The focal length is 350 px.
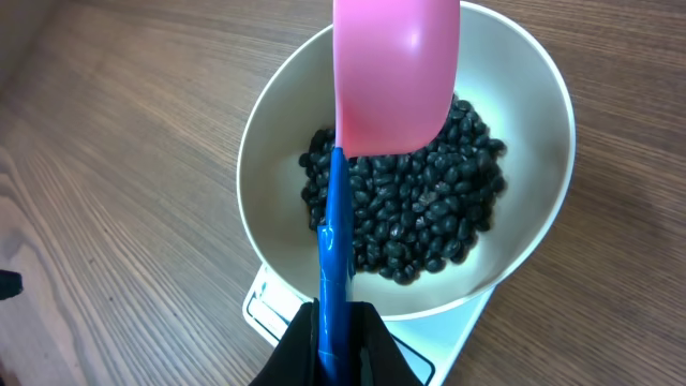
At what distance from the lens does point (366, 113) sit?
0.354 ft

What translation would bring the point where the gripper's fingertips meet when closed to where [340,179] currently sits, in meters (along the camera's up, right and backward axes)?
(0.038, 0.000, 0.002)

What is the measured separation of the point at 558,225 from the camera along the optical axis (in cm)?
21.9

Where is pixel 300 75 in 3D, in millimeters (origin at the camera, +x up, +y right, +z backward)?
(73, -24, -216)

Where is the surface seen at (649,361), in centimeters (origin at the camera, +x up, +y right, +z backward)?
(-9.1, 16.6, -18.5)

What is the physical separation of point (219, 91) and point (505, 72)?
1.007ft

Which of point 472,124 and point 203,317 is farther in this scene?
point 203,317

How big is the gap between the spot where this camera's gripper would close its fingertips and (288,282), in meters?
0.079

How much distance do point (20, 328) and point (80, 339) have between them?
11.7cm

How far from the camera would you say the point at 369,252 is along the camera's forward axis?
20.4 cm

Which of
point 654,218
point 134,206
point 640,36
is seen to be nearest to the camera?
point 654,218

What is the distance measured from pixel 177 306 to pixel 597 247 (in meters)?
0.339

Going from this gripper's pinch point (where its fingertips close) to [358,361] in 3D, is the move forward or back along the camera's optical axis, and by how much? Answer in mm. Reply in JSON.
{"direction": "back", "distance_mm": 21}

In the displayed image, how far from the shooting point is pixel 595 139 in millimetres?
224

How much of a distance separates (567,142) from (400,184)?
0.291 ft

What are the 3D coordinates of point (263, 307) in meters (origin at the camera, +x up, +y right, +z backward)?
(-0.089, -0.059, -0.268)

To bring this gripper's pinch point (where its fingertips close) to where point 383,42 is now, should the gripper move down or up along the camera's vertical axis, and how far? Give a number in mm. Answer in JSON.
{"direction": "up", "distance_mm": 79}

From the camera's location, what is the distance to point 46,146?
0.507 meters

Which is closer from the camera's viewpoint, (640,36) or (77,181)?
(640,36)

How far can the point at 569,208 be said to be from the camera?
8.63 inches

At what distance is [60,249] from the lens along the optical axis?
1.395ft

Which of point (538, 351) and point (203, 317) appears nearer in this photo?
point (538, 351)

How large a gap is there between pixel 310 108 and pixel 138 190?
10.67 inches

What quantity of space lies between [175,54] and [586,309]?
1.607 ft

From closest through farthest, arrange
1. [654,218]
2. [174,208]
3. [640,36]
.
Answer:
[654,218] → [640,36] → [174,208]

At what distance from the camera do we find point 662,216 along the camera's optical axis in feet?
0.654

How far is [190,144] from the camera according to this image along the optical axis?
0.380 m
